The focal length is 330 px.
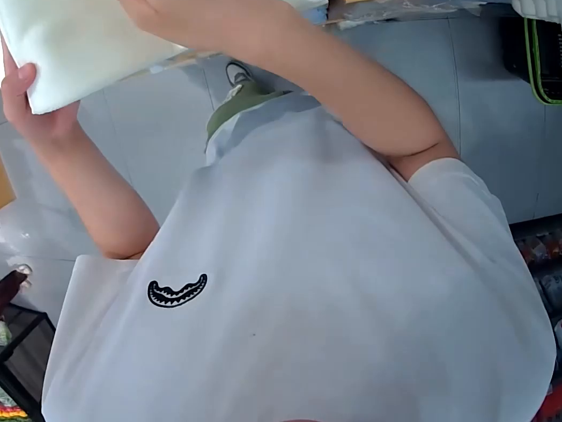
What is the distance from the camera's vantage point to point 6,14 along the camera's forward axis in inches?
6.10

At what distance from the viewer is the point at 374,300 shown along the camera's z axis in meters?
0.228

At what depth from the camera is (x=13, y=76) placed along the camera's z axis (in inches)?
7.34

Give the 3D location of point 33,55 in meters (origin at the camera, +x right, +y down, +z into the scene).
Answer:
(-0.192, -0.127, 0.188)

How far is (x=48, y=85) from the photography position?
0.671 ft

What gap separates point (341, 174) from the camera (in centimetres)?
33.7

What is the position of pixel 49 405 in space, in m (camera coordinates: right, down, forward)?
(-0.185, 0.183, 0.202)

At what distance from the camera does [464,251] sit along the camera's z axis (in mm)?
239

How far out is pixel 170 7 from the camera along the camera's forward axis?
17.9 centimetres

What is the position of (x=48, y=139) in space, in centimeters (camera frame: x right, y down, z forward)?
(-23.9, -7.4, 27.5)

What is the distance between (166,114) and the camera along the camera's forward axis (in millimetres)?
1555

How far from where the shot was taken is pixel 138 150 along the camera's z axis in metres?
1.662
